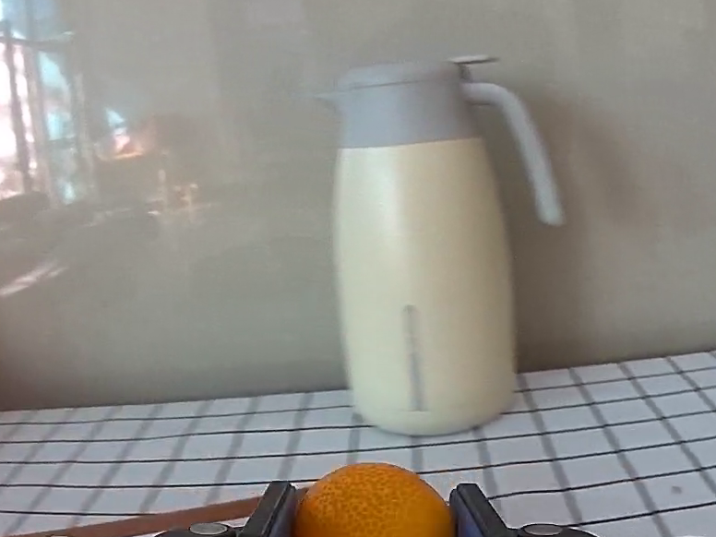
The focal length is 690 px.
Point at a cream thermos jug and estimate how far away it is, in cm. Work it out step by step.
Location: (423, 268)
Opposite edges: (437, 63), (461, 429)
Size in the image = √((461 - 437)² + (429 - 63)²) = 367 px
Real size ≈ 26.5 cm
Distance = focal length · real size / size in the image = 690 · 26.5 / 367 = 49.8 cm
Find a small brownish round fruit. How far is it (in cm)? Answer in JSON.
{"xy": [373, 531], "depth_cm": 13.0}
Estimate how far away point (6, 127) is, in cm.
59.9
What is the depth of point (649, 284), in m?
0.614
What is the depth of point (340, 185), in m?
0.498
